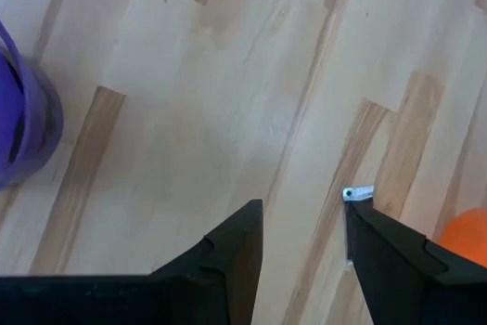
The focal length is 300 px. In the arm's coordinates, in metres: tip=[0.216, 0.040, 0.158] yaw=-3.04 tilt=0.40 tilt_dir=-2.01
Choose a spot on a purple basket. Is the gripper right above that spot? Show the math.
Purple basket: at (19, 100)
Spot straight below the gripper: (252, 180)
Gap right in the image ≈ -0.139 m
Gap up in the image ≈ 0.053 m
Image right, in the arm's axes = (cos(yaw), sin(yaw)) = (cos(-3.04), sin(-3.04)) = (-0.995, -0.101)
Image up, in the arm's axes = (-sin(yaw), cos(yaw)) = (0.101, -0.995)
Move = gap right × image right + gap up × image up = -0.139 × (-0.995, -0.101) + 0.053 × (0.101, -0.995) = (0.144, -0.039) m
New position = tip + move = (0.216, 0.040) + (0.144, -0.039) = (0.360, 0.001) m
Distance to move = √(0.144² + (-0.039)²) = 0.149 m
Lined up (within 0.02 m)? 0.149 ≥ 0.02, so no
